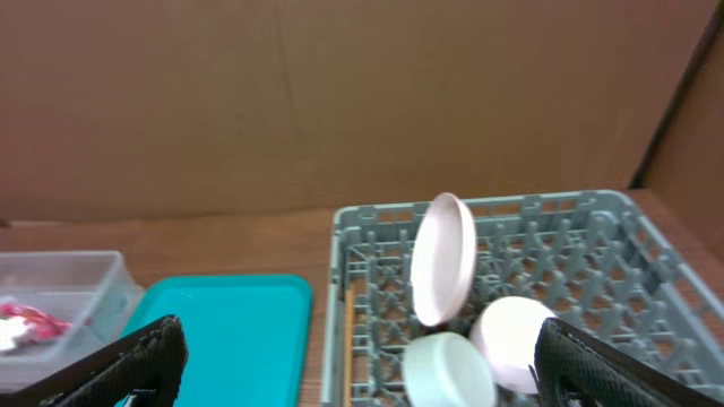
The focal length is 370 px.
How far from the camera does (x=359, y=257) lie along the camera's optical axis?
0.667 metres

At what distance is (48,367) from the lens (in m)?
0.494

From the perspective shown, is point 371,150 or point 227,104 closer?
point 227,104

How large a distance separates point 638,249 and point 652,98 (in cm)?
25.4

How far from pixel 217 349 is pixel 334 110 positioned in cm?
43.3

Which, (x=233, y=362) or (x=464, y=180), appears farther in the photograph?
(x=464, y=180)

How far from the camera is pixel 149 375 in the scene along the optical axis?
0.264 feet

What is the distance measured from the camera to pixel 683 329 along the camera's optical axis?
0.467 meters

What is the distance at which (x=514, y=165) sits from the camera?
703mm

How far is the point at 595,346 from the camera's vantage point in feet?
0.243

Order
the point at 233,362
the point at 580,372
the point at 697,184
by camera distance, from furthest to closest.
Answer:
the point at 697,184, the point at 233,362, the point at 580,372

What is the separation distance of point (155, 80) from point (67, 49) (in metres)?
0.138

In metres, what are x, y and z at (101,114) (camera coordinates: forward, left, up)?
(0.664, 0.470, 0.160)

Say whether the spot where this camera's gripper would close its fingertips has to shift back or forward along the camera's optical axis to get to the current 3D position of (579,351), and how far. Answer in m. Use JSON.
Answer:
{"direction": "back", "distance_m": 0.018}

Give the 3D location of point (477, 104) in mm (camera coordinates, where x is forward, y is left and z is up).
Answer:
(623, -203, 166)

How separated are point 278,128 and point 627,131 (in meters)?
0.621

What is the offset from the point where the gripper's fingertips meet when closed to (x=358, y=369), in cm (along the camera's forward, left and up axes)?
(42.8, 0.1, -20.4)

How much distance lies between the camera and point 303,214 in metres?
0.789

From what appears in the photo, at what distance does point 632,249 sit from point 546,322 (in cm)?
62.5

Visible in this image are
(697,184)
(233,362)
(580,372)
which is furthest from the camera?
(697,184)

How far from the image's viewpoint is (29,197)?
0.819m

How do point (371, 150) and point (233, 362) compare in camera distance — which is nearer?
point (233, 362)

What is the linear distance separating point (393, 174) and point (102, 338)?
21.82 inches

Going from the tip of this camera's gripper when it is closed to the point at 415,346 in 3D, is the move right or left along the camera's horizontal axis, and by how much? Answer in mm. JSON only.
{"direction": "right", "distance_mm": 67}

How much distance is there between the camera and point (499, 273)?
1.943 feet

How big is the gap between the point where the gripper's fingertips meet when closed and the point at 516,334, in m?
0.417

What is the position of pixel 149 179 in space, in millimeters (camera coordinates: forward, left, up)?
(762, 436, 48)
